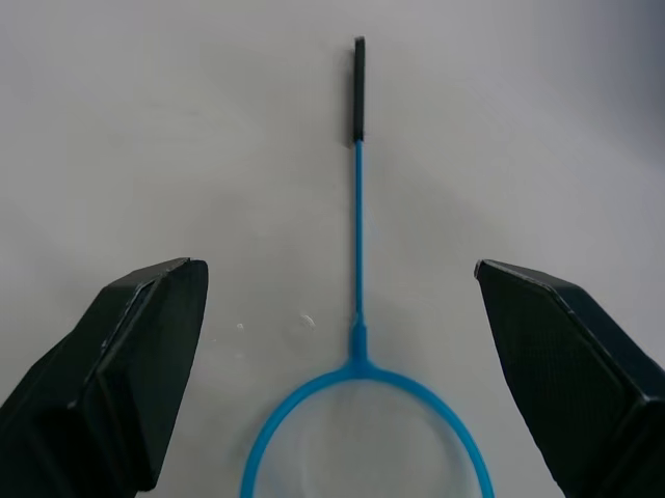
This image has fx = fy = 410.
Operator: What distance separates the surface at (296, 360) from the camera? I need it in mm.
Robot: Approx. 124mm.
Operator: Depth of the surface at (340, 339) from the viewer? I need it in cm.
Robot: Approx. 12.7cm.
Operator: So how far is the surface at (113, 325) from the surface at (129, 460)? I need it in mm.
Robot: Approx. 21mm.
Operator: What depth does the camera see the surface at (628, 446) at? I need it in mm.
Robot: Approx. 57mm.
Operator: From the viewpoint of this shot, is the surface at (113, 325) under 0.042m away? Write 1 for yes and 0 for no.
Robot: 0
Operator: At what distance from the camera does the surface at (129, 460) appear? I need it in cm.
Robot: Approx. 6.3cm.
